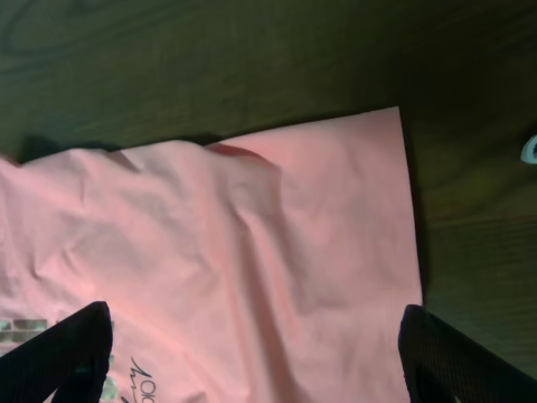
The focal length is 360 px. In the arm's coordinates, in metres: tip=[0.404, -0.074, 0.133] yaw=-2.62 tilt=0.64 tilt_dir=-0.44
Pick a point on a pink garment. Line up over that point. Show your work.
Pink garment: at (237, 240)
Going straight down, the gripper lands at: (345, 274)
Error right in the picture ≈ -0.071 m
Error up in the picture ≈ 0.020 m
Picture right, in the arm's axes = (cos(yaw), sin(yaw)) = (cos(-2.62), sin(-2.62)) = (-0.867, -0.498)
Picture up, in the arm's axes = (-sin(yaw), cos(yaw)) = (0.498, -0.867)
Move = error right × picture right + error up × picture up = -0.071 × (-0.867, -0.498) + 0.020 × (0.498, -0.867) = (0.072, 0.018) m
Goal = tip + move = (0.404, -0.074) + (0.072, 0.018) = (0.476, -0.056) m
Length of the move = √(0.072² + 0.018²) = 0.074 m
Lined up before moving (within 0.02 m)? 0.074 ≥ 0.02, so no
